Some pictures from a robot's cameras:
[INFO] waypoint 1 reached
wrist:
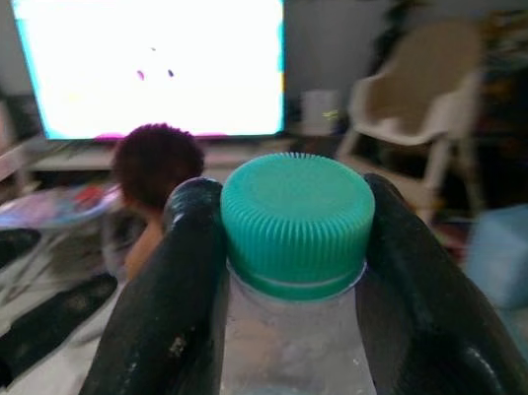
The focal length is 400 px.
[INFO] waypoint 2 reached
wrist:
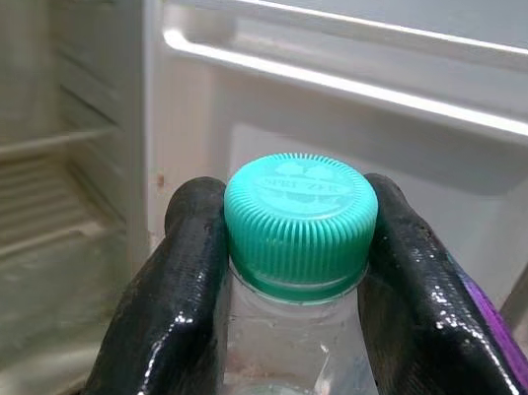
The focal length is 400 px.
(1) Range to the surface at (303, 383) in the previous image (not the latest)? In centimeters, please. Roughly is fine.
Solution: 13
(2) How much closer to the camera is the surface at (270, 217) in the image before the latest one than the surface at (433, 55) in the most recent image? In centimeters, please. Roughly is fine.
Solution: 19
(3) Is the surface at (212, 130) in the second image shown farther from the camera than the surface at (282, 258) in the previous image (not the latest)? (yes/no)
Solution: Yes.
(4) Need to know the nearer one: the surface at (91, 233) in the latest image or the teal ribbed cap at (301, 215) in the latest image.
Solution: teal ribbed cap at (301, 215) in the latest image
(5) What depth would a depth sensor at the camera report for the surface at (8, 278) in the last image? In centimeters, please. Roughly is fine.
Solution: 60
